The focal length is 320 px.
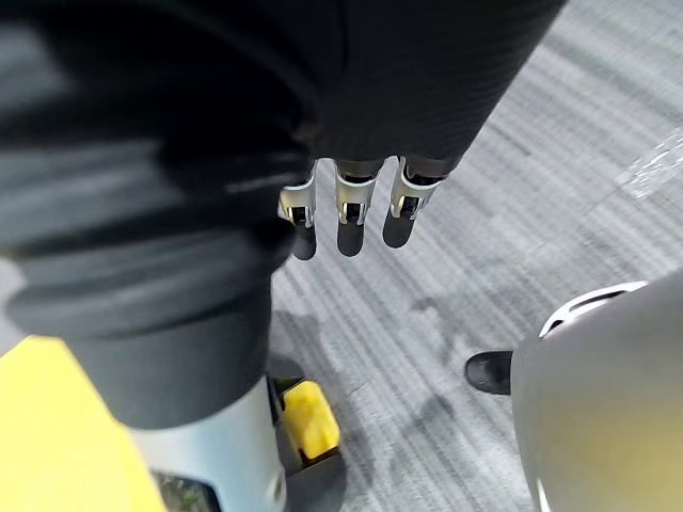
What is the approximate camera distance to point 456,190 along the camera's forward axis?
61.7 centimetres

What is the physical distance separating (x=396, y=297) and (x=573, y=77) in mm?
527

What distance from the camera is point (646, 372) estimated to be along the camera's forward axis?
122 mm

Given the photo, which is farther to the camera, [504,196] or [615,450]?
[504,196]

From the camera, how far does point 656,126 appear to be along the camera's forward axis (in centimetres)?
52.6

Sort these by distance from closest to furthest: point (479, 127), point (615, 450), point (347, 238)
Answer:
point (479, 127) → point (615, 450) → point (347, 238)

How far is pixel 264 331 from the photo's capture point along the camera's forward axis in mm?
61

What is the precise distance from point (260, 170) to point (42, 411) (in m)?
0.352

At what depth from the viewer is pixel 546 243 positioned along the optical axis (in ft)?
1.770

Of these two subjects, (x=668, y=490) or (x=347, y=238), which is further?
(x=347, y=238)

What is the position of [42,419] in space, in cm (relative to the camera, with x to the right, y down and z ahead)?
(-24.4, 12.8, 26.9)

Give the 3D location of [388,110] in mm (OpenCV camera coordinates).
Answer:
(11, -32, 65)

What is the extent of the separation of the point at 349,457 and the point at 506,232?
1.569 ft

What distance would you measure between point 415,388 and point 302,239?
0.476 m

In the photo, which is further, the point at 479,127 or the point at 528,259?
the point at 528,259

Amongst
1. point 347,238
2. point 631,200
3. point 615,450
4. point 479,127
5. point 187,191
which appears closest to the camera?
point 187,191

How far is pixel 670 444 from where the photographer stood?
0.357ft

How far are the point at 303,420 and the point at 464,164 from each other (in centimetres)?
55.4

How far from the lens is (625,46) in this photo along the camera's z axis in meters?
0.576

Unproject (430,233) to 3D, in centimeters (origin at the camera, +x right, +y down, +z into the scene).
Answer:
(18.8, -6.7, 61.2)

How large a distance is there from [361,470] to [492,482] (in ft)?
0.664

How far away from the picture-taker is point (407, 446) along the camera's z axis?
0.531 meters

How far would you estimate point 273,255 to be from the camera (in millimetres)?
54
